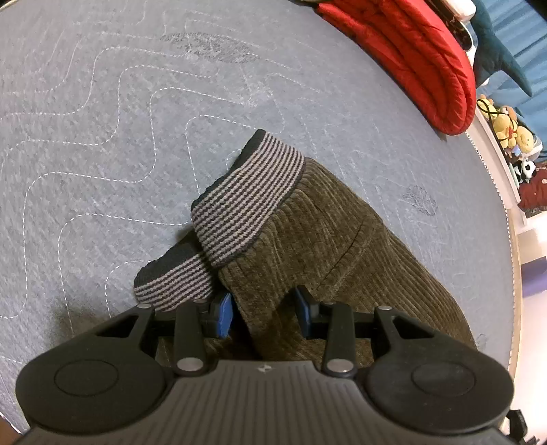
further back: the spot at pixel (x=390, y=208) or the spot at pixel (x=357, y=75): the spot at pixel (x=357, y=75)
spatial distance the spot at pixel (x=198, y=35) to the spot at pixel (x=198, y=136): 191 mm
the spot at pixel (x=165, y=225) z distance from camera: 189 mm
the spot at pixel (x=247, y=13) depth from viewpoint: 359 mm
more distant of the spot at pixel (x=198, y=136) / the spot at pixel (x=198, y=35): the spot at pixel (x=198, y=35)
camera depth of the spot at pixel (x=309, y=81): 362 mm
